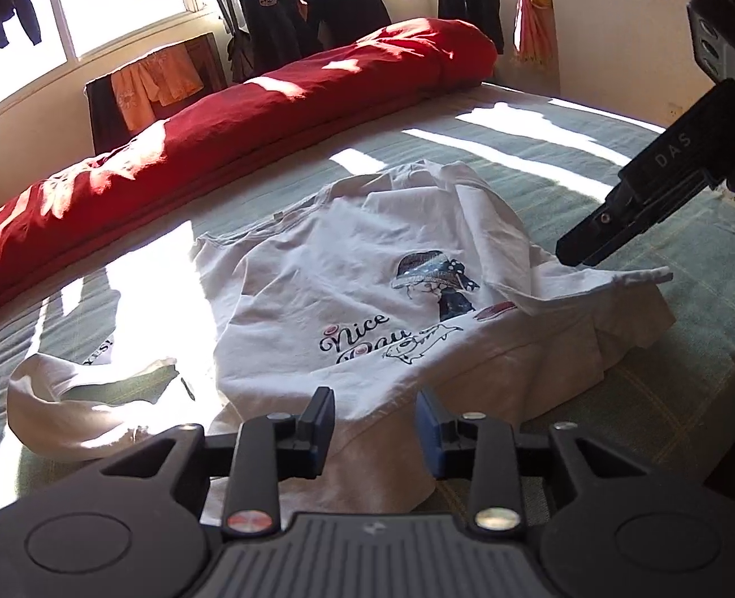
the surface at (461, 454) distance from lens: 0.094 m
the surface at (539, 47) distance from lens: 1.815 m
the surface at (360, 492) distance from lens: 0.232 m
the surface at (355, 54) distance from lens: 0.987 m
